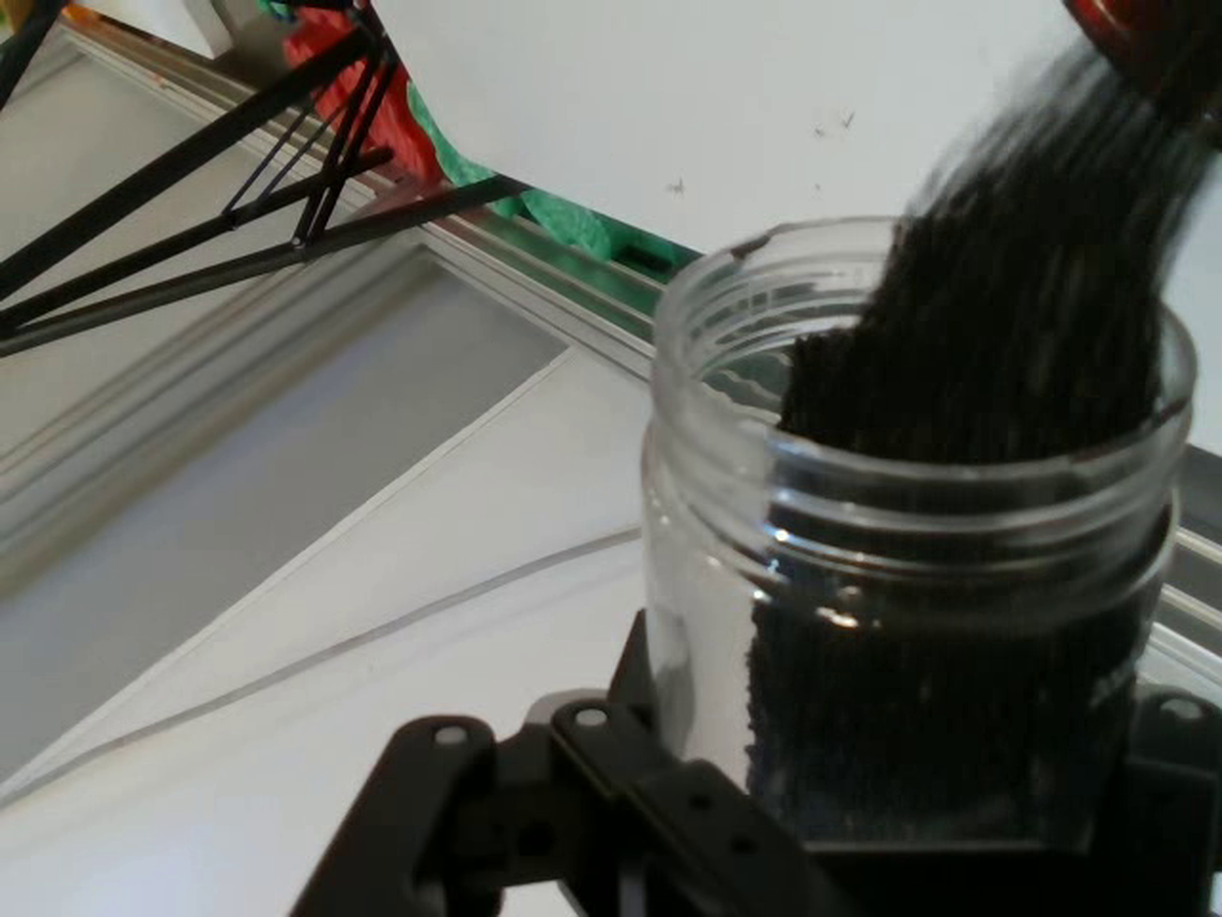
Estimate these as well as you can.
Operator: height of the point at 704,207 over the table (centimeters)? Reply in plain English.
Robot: Its height is 0.0 cm.
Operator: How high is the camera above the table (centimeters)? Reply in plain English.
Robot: The camera is at 23.0 cm.
